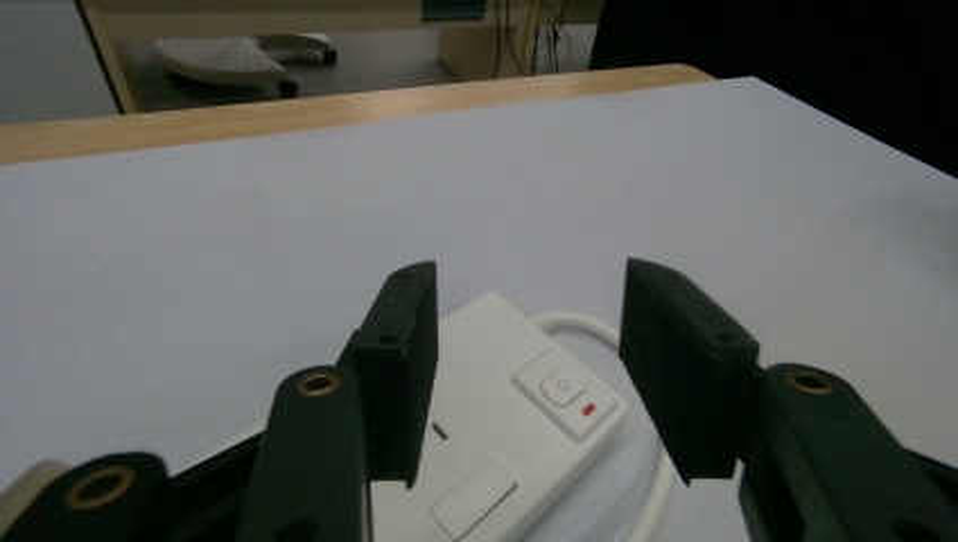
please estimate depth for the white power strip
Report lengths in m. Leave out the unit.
0.189
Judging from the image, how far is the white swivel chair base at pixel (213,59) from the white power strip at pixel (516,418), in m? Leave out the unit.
1.762
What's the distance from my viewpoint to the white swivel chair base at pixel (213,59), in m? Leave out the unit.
1.547
